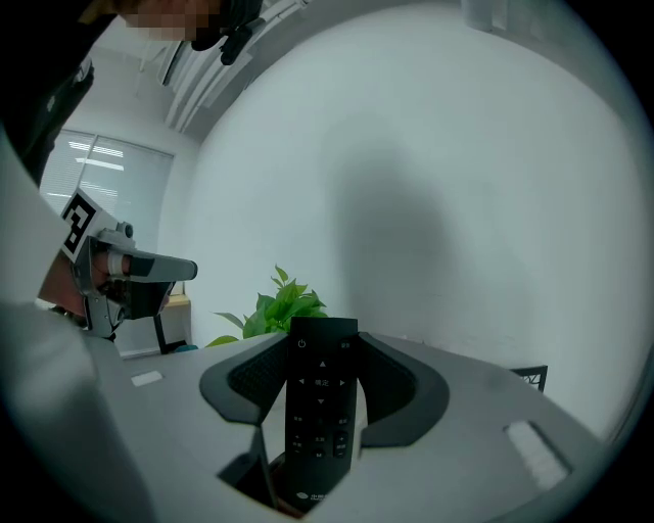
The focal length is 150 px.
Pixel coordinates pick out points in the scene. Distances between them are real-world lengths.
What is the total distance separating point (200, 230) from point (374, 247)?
115.9 cm

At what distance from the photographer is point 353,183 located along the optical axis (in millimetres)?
330

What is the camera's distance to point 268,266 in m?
0.469

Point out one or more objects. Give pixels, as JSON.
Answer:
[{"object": "black remote control", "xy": [322, 409]}]

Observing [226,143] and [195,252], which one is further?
[195,252]

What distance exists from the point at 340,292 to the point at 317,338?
25.4 cm

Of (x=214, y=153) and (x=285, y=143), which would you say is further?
(x=214, y=153)

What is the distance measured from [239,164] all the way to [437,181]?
2.708ft

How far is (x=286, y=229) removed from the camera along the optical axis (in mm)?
431

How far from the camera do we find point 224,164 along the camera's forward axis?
0.761m

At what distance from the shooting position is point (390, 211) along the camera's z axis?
287mm

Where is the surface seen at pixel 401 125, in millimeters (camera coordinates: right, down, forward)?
(171, -309, 268)

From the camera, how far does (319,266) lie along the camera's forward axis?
369mm

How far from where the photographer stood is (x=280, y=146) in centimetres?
47.6

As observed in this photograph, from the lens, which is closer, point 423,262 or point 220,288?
point 423,262

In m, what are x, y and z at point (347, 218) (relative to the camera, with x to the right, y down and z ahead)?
(0.046, -0.091, 0.335)

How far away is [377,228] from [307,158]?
302 millimetres

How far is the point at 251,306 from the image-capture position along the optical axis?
0.516 meters
